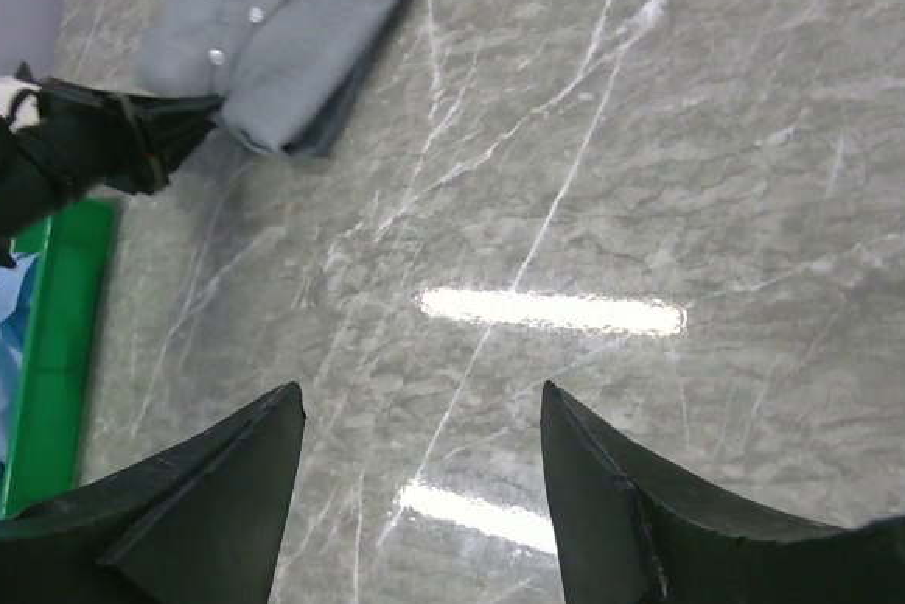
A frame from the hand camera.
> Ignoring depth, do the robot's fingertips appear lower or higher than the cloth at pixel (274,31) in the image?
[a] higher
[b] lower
[b]
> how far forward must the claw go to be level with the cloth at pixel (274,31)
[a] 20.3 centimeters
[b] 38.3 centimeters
[b]
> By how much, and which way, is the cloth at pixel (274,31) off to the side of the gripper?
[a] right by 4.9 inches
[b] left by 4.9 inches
[b]
